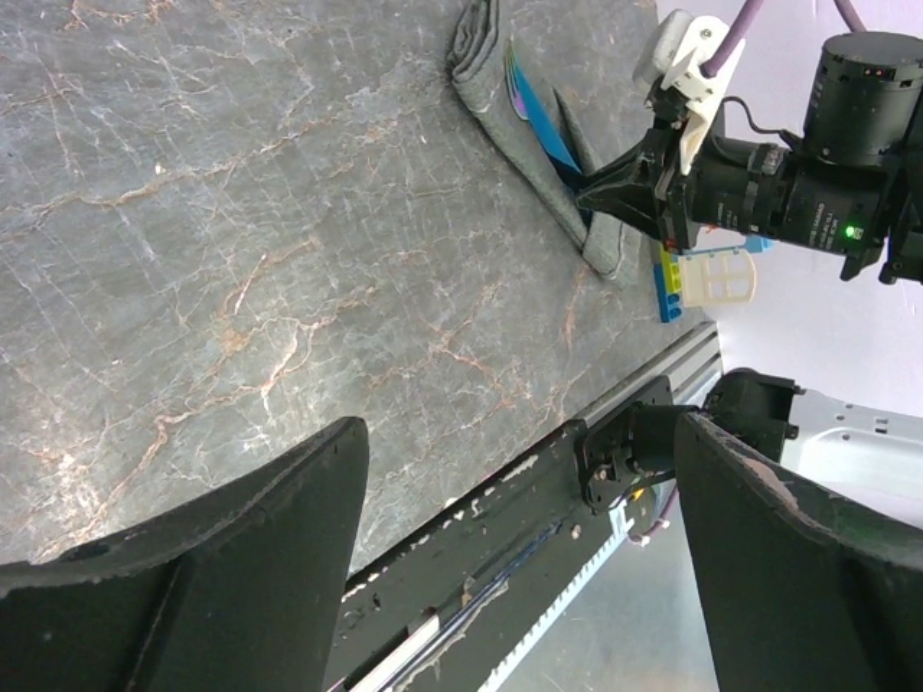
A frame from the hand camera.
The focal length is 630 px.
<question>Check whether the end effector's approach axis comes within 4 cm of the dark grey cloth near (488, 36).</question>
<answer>No.</answer>
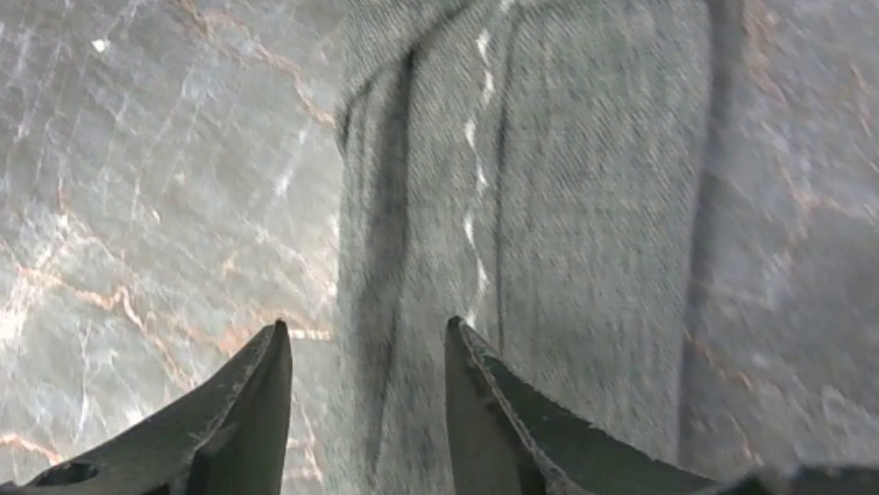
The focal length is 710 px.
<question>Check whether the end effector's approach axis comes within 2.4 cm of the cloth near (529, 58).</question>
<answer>No.</answer>
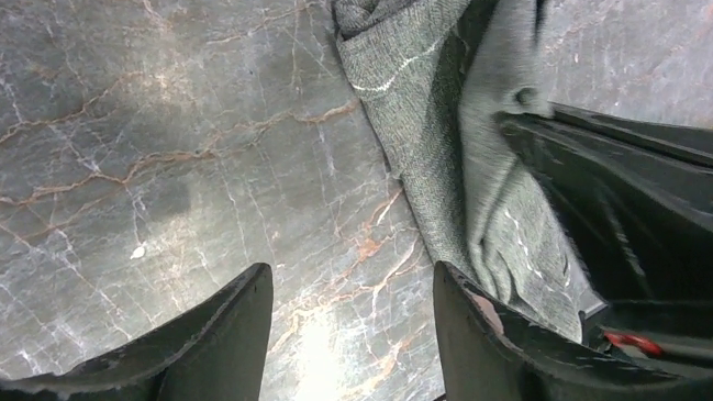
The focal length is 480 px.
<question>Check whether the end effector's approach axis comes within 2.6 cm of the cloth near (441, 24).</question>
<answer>No.</answer>
